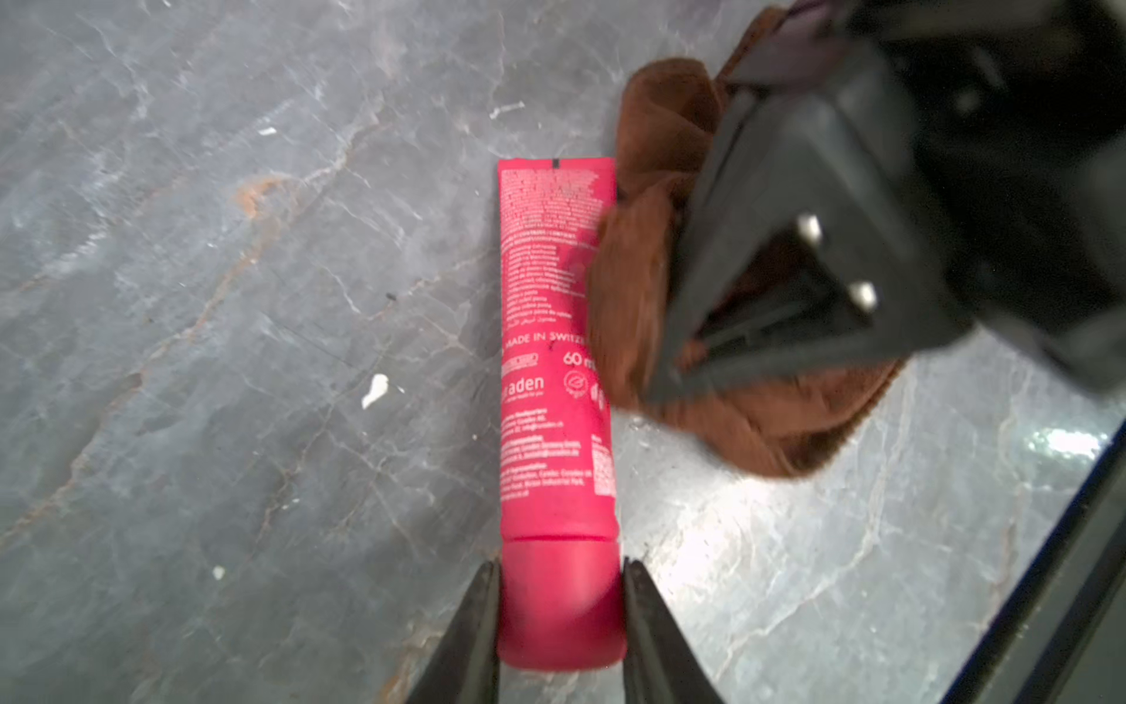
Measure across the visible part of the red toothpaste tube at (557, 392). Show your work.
Real span ≈ 14.2 cm
Edge pixels: (554, 160), (561, 670)
Span in the image = sqrt((561 - 554)^2 + (670 - 160)^2) = 510 px
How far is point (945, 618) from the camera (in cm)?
13.2
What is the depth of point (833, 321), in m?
0.10
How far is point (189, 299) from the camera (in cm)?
13.4
